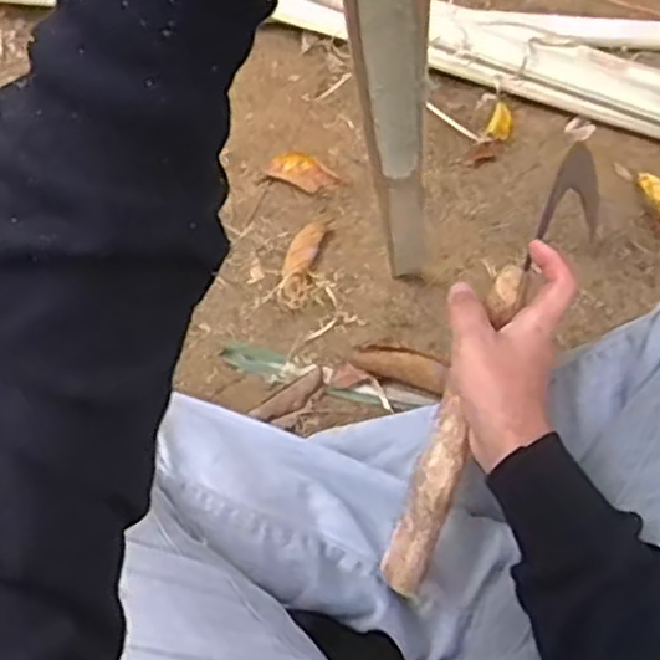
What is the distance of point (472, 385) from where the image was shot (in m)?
0.517

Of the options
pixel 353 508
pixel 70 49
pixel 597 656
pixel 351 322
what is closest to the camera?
pixel 70 49

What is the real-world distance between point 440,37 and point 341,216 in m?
0.191

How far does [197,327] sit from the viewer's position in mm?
749

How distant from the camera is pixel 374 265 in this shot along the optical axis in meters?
0.755

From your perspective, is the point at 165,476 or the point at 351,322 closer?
the point at 165,476

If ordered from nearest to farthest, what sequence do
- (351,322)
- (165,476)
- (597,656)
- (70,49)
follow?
(70,49) < (597,656) < (165,476) < (351,322)

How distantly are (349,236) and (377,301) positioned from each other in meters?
0.066

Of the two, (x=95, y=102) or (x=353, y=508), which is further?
(x=353, y=508)

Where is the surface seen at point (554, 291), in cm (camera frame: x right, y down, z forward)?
(14.2, -2.6, 54.3)

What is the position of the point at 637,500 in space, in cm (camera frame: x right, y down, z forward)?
(18.1, 9.9, 52.5)

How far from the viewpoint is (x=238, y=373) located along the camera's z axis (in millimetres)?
726

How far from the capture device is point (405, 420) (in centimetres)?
68.4

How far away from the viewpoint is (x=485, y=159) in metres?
0.765

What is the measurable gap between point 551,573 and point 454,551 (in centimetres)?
11.6

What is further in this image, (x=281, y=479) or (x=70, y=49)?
(x=281, y=479)

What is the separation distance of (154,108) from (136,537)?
1.078 feet

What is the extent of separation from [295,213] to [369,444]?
8.78 inches

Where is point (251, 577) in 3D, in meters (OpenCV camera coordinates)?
(-0.050, 0.153, 0.539)

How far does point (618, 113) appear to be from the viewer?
756mm

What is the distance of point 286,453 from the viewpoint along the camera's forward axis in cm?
56.9

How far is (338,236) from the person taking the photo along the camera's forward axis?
76.0 cm

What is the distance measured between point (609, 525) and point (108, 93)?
1.310ft
